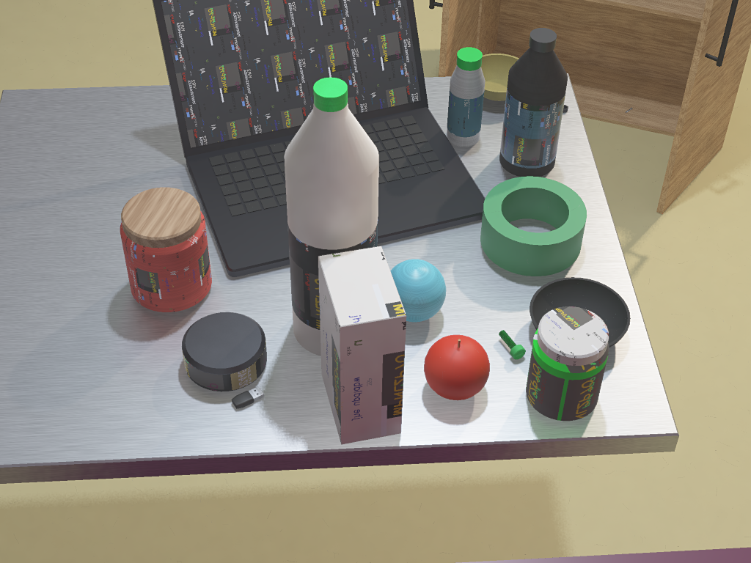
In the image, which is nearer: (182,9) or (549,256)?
(549,256)

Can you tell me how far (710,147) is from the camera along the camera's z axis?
8.832 ft

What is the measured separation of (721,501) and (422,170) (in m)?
0.983

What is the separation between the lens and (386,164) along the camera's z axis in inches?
57.59

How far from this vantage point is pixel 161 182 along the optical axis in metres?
1.455

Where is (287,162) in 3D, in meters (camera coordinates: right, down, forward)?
(-0.081, -0.110, 1.116)

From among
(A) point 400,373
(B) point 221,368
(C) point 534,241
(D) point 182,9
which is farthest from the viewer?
(D) point 182,9

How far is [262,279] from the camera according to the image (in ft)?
4.397

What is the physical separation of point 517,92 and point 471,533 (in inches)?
35.97

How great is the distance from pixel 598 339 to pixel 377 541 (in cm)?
98.1

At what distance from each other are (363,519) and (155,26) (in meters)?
1.580

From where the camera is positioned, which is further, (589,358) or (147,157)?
(147,157)

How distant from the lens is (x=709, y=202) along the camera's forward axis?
264.8 cm

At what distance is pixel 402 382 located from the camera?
3.726ft

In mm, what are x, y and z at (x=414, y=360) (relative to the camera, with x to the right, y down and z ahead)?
(41, 82, 1260)

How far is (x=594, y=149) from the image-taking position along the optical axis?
2774 mm

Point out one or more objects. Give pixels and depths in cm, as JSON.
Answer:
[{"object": "bottle", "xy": [327, 199], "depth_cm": 110.6}, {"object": "box", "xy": [361, 344], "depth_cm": 108.4}]

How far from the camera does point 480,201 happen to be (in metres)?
1.418
